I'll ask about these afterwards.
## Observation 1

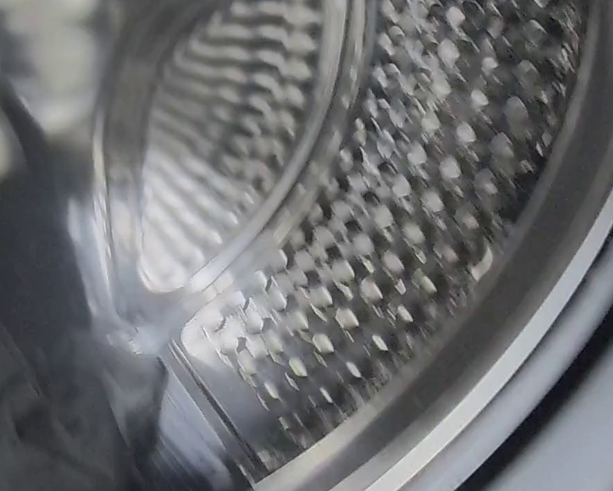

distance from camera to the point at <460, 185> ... 26 cm
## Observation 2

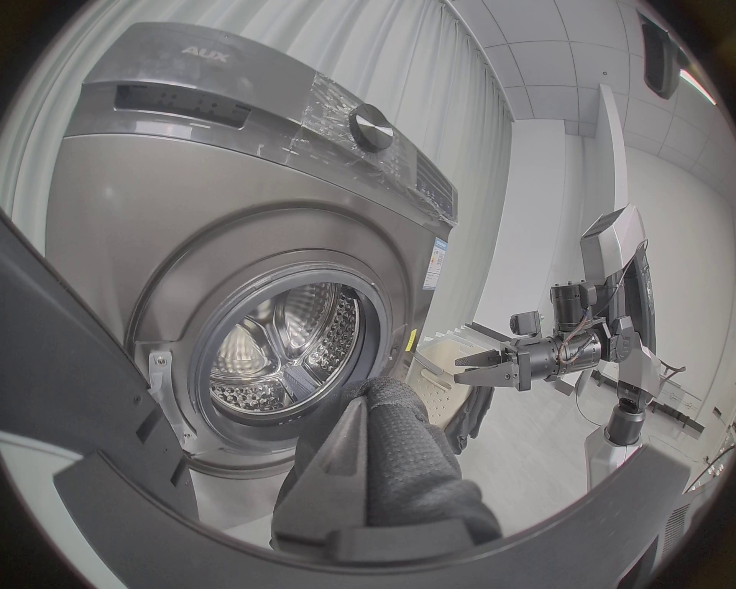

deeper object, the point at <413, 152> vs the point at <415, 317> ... The point at <415, 317>
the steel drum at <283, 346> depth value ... 54 cm
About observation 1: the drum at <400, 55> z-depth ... 28 cm
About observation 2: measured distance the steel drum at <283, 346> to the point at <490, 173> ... 232 cm
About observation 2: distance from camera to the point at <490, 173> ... 165 cm
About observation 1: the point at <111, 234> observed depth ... 21 cm
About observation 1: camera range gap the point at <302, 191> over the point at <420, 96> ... 6 cm
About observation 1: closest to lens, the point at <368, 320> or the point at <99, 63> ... The point at <99, 63>
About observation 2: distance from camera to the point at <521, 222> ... 200 cm
